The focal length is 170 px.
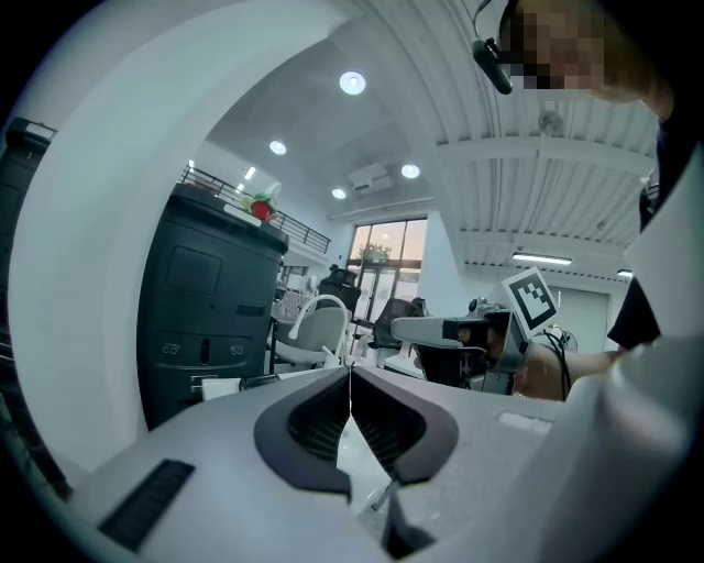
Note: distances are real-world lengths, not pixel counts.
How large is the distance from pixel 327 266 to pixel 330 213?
7.686 ft

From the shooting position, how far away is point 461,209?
238.4 centimetres

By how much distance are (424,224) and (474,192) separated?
150.76 inches

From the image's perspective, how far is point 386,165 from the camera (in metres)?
4.380

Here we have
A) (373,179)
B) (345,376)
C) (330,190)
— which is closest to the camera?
(345,376)

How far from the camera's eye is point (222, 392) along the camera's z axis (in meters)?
0.356

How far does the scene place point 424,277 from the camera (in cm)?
492.9

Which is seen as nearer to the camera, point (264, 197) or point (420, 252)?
point (264, 197)

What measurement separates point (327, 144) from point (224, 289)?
17.031 ft

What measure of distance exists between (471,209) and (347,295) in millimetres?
2520

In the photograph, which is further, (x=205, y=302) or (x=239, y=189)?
(x=239, y=189)

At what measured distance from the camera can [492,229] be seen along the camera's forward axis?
100.98 inches

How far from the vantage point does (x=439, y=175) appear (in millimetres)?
1648

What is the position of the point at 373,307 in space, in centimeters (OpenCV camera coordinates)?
(82.5, 95.5, 605.4)

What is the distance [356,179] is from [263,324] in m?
5.852

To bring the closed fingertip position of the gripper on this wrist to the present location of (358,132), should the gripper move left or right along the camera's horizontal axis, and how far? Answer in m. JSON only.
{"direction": "right", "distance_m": 0.167}

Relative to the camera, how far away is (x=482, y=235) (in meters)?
2.770

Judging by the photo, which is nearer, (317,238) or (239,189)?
(239,189)

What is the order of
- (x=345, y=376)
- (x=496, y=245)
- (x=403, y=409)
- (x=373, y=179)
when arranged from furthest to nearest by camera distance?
1. (x=373, y=179)
2. (x=496, y=245)
3. (x=345, y=376)
4. (x=403, y=409)

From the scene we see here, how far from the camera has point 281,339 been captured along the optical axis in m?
0.909

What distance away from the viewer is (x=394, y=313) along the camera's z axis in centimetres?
186.1

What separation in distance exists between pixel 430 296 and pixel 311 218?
5430 mm

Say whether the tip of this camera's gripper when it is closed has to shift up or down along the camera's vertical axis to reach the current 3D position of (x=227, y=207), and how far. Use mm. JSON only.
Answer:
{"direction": "up", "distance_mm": 286}

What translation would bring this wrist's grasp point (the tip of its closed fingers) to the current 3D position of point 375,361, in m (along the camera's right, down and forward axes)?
(0.281, 0.887, 1.725)

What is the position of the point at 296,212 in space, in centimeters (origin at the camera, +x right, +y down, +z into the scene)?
(-214.7, -271.3, 607.6)

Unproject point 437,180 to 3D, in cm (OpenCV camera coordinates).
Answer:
(106.8, -125.3, 174.0)

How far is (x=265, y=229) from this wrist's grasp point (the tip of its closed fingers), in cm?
59.8
